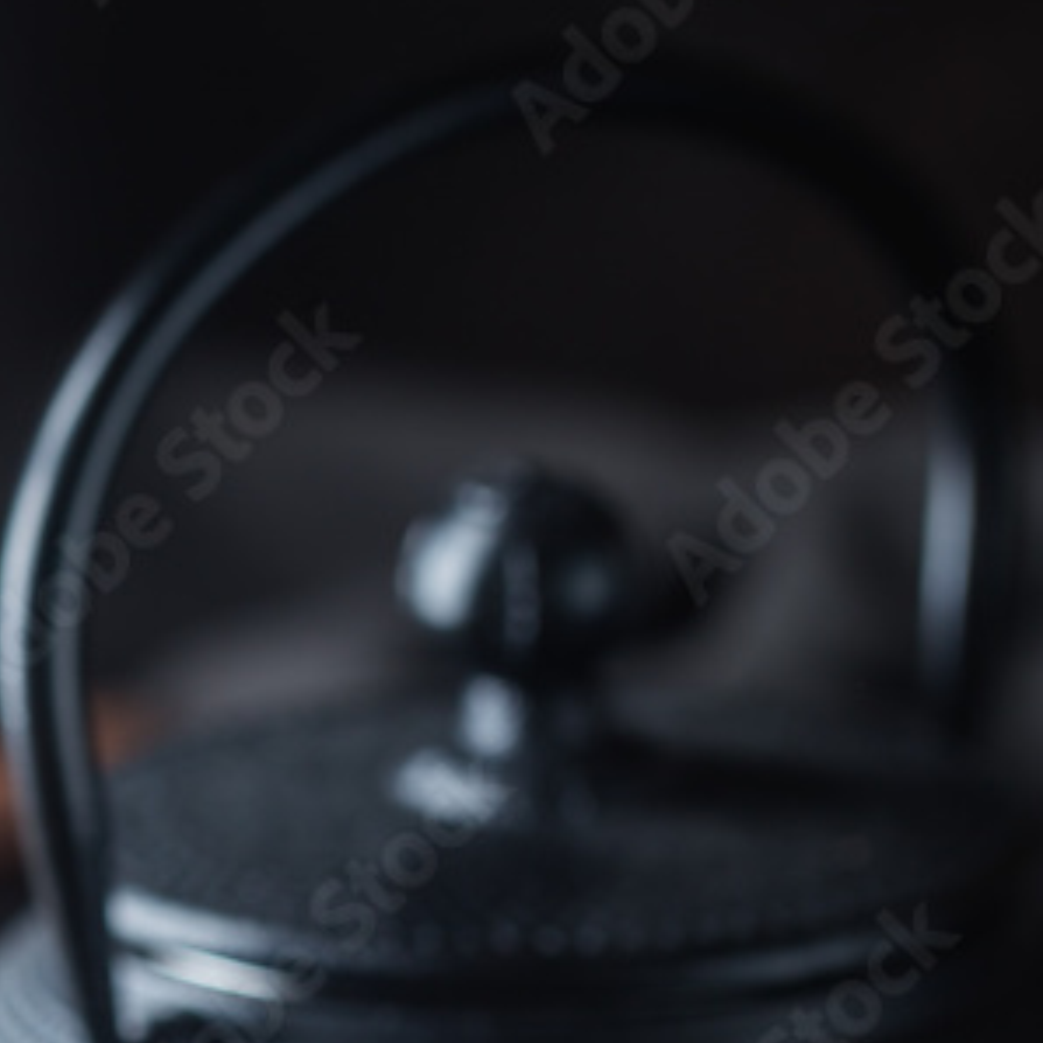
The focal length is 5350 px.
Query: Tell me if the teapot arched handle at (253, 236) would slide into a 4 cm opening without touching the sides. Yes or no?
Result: No.
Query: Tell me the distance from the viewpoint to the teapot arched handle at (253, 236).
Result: The teapot arched handle at (253, 236) sits about 54 cm away.
